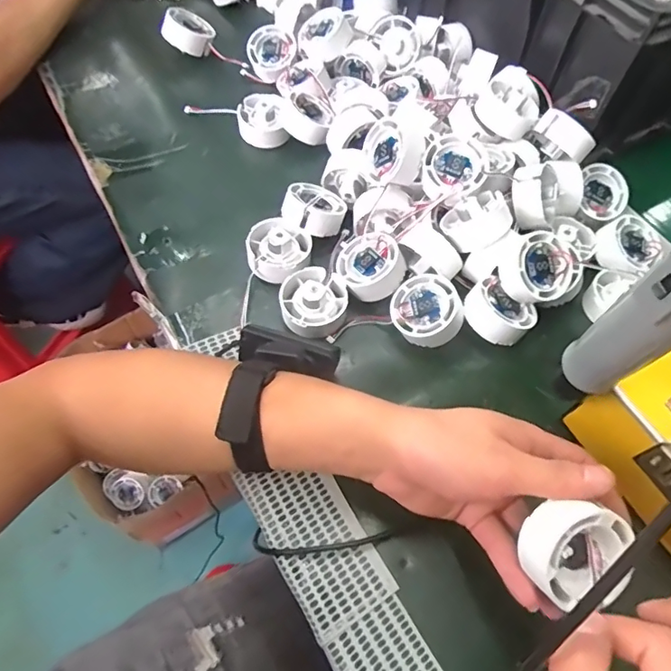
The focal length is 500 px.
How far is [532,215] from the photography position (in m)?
0.419

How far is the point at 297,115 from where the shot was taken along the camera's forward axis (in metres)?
0.492

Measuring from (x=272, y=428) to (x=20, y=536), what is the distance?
0.997m

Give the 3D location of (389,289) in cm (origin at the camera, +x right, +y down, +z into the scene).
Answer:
(4.5, -3.8, 41.1)

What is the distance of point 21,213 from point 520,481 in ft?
2.698

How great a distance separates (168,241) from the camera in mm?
452

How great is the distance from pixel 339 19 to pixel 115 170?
27.6 centimetres

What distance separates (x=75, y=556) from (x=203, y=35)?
100.2cm

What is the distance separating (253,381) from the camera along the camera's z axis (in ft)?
1.034

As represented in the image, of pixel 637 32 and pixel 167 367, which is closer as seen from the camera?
pixel 167 367

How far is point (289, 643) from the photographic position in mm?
472

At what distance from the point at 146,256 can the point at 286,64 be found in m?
0.272

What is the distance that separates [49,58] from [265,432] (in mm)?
544

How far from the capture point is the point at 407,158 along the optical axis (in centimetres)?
39.8

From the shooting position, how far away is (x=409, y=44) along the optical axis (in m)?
0.522

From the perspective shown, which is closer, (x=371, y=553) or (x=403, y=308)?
(x=371, y=553)

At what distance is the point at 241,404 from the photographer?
1.020 feet

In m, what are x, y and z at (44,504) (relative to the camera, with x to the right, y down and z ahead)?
(-0.585, 0.339, 1.052)

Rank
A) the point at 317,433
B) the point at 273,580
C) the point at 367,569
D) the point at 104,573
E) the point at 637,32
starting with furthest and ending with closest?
the point at 104,573 > the point at 273,580 > the point at 637,32 > the point at 367,569 > the point at 317,433

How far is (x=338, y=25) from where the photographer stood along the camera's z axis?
1.686 feet

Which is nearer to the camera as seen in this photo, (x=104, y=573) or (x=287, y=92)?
(x=287, y=92)

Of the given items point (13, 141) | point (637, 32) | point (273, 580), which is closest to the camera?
point (637, 32)

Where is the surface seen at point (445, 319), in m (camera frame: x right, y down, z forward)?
(0.084, -0.013, 0.382)
